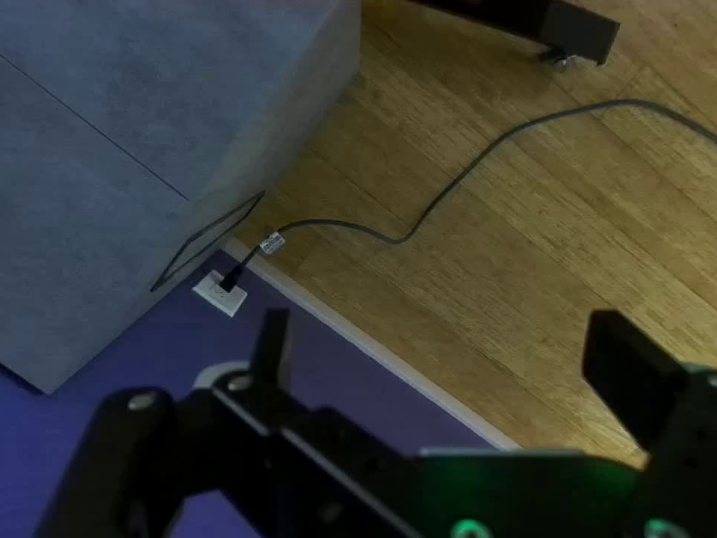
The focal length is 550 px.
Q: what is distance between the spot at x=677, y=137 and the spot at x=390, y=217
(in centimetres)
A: 63.1 cm
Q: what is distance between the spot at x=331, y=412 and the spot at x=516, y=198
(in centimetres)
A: 120.4 cm
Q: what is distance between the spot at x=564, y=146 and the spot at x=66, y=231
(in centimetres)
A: 103.5 cm
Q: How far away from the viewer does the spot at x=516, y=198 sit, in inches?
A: 48.6 in
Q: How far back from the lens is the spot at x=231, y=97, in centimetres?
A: 45.5 cm
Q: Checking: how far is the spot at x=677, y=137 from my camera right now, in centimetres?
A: 119.9 cm
